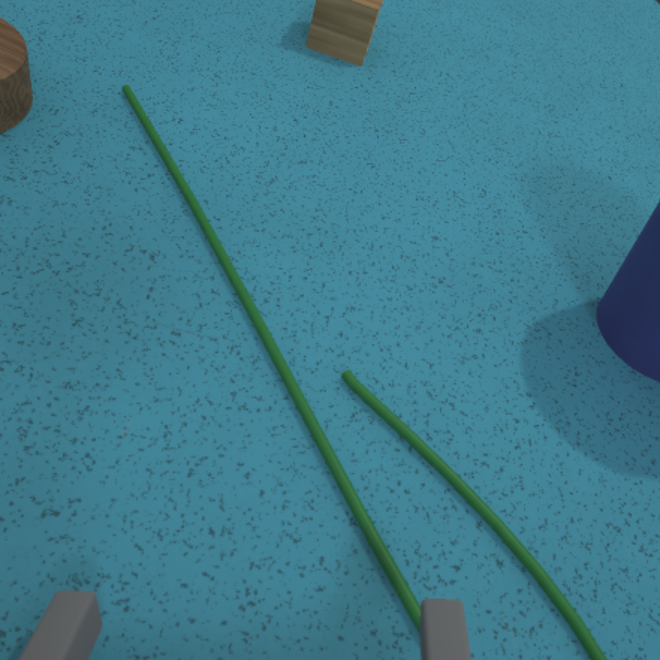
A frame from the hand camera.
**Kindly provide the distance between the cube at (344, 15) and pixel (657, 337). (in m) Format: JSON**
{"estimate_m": 0.209}

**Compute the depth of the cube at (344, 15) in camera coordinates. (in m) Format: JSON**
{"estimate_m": 0.309}

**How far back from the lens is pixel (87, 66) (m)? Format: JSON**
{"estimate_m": 0.270}

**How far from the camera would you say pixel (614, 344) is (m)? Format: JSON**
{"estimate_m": 0.236}

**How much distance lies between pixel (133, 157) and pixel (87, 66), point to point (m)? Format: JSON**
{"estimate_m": 0.061}

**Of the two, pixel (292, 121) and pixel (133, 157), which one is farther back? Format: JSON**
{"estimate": "pixel (292, 121)"}

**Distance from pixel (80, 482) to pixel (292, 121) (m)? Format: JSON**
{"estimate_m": 0.180}

